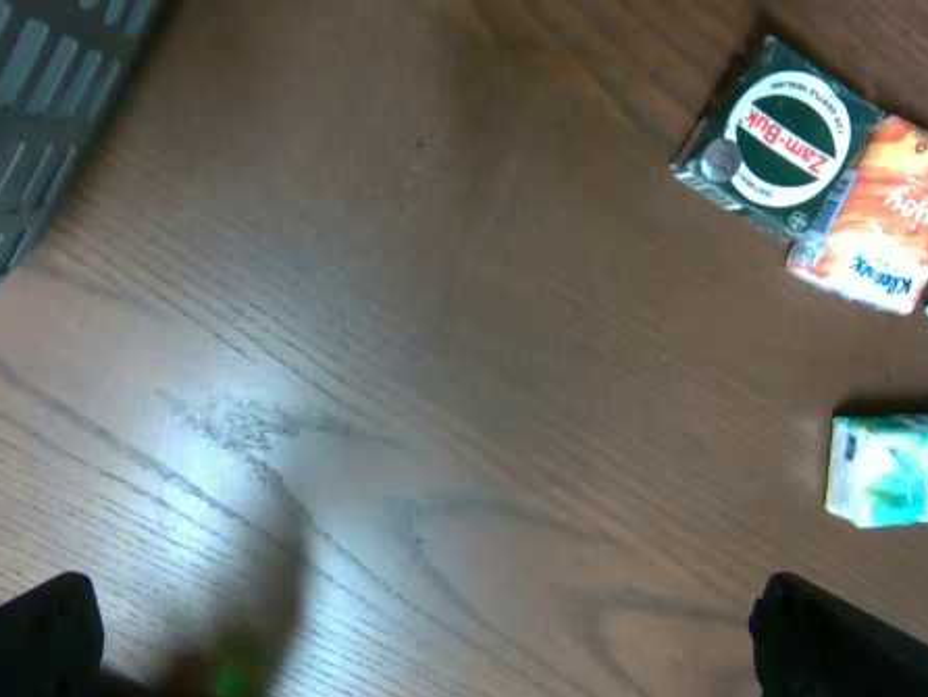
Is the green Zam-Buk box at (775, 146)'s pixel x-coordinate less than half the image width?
no
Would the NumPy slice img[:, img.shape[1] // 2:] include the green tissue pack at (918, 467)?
yes
